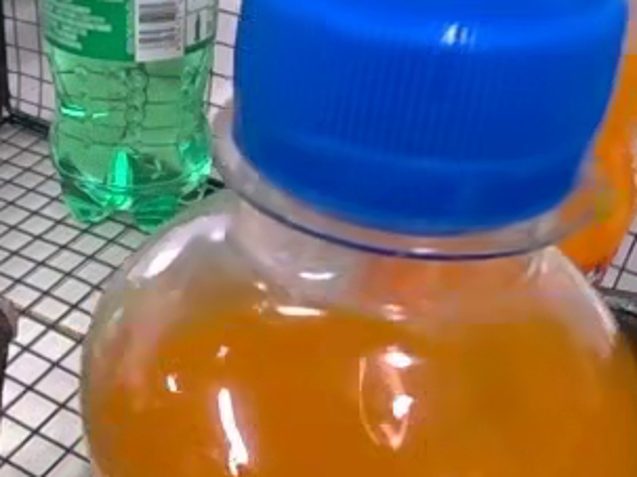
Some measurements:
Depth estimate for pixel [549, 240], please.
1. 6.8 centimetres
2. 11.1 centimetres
1. 6.8 centimetres
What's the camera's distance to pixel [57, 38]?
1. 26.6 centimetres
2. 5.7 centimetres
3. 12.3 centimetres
1. 26.6 centimetres
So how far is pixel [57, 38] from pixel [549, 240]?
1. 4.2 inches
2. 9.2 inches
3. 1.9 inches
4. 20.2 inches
2. 9.2 inches
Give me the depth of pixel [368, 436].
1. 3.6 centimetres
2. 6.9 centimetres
2. 6.9 centimetres
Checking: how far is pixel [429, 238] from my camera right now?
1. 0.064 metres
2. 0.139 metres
1. 0.064 metres
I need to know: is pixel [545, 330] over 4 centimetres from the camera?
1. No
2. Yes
2. Yes
